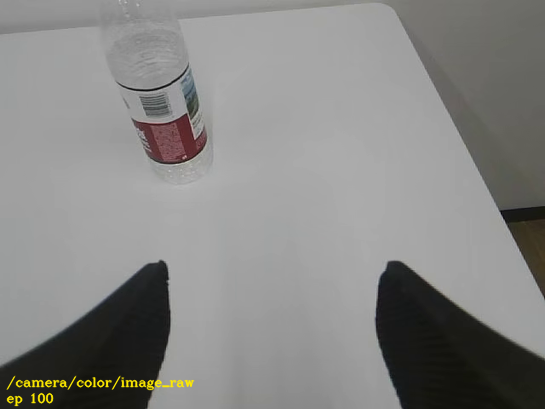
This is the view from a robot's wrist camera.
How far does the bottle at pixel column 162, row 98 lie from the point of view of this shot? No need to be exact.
334mm
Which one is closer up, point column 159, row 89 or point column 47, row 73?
Point column 159, row 89
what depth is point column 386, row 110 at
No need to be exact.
480mm
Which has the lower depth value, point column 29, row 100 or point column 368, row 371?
Point column 368, row 371
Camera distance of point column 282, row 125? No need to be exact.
471mm
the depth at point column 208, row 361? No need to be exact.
308mm
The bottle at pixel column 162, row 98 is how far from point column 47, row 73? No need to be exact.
291mm
